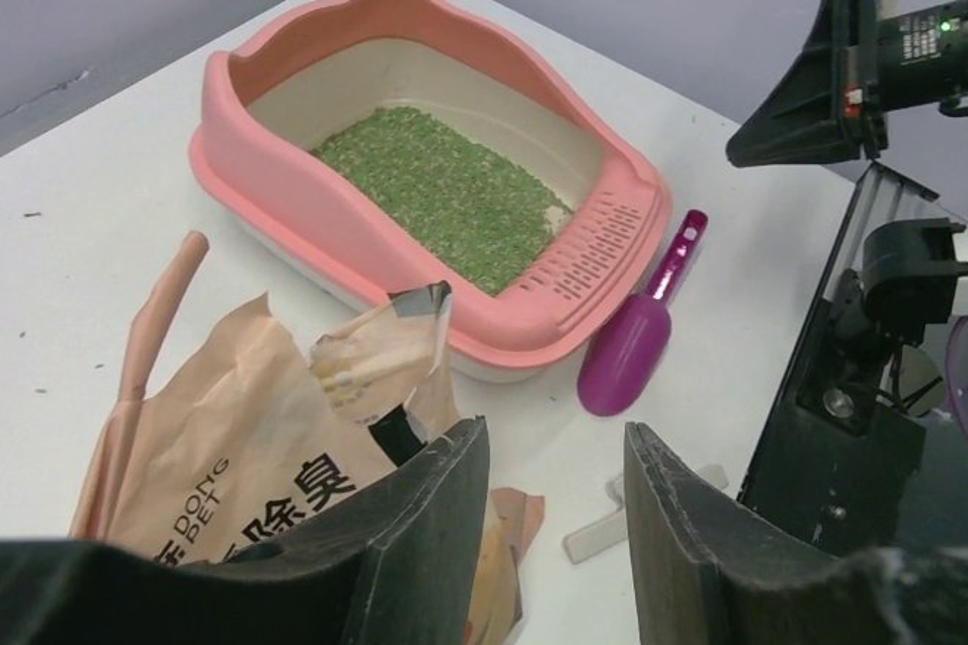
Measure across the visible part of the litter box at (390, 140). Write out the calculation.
True size ≈ 34.9 cm
Opposite edges: (250, 39), (618, 306)
Apparent size = √((618 − 250)² + (306 − 39)²) = 455 px
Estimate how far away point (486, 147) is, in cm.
67.0
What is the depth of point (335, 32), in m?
0.561
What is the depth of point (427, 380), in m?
0.301
